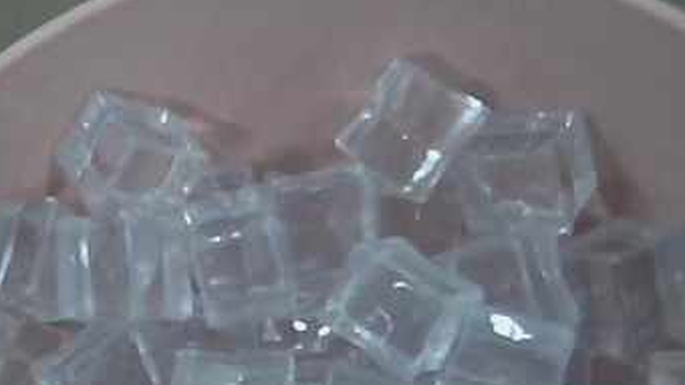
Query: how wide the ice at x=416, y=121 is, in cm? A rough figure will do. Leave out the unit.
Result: 2
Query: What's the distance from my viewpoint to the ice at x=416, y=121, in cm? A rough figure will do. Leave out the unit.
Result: 20
